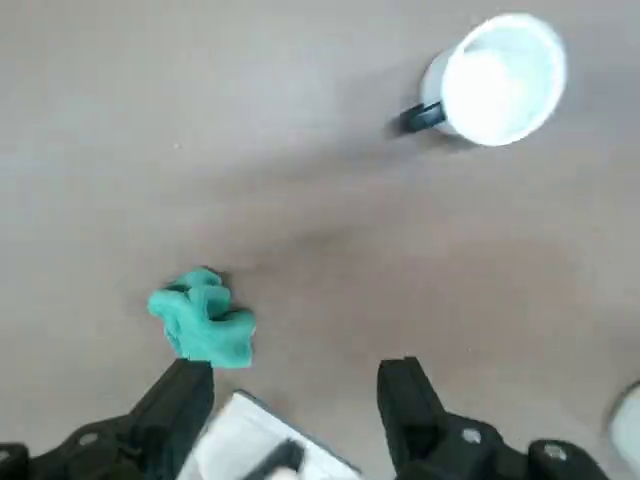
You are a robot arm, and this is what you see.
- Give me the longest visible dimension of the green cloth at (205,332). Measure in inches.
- 4.6 in
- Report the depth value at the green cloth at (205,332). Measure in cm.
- 39.6 cm
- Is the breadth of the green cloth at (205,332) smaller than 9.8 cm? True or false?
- true
